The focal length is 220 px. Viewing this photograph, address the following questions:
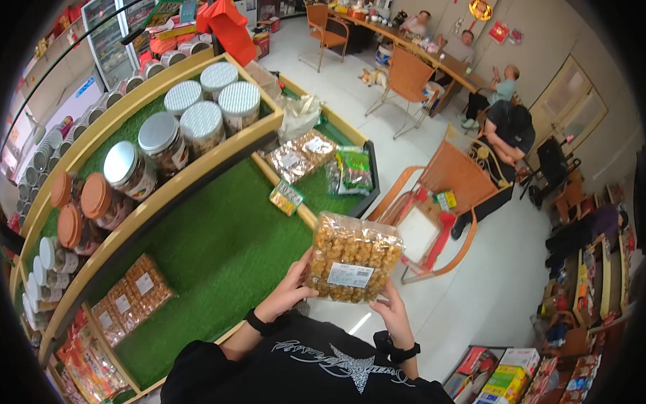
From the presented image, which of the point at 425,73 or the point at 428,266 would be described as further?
the point at 425,73

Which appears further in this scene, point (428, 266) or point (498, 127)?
point (498, 127)

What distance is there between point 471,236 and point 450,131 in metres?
0.567

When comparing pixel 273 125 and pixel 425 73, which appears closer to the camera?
pixel 273 125

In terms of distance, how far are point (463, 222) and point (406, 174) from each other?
3.400 feet

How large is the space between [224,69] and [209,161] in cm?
24.4

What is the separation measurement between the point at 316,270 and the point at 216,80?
0.490 m

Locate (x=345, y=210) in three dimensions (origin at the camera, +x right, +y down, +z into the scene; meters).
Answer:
(0.104, 0.038, 0.977)

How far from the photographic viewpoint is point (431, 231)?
1169 mm

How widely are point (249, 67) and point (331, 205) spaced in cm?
96.5

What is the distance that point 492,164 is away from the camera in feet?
2.682

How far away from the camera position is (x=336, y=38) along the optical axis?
6.779 ft

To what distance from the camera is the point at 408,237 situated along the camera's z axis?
114.5 cm

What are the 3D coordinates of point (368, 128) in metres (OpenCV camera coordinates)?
(0.470, -0.752, 2.080)

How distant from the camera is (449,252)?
1710 millimetres

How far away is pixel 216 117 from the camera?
389 millimetres

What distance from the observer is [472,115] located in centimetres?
221.8

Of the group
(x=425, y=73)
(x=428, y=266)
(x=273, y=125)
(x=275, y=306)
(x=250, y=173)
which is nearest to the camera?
(x=275, y=306)

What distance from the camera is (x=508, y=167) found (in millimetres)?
1416

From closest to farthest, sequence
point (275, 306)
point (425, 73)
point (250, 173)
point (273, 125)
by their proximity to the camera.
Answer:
point (275, 306) < point (273, 125) < point (250, 173) < point (425, 73)

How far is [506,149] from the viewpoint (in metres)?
1.318

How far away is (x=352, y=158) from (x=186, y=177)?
753mm

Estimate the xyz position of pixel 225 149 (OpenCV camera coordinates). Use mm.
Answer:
(-220, -116, 437)
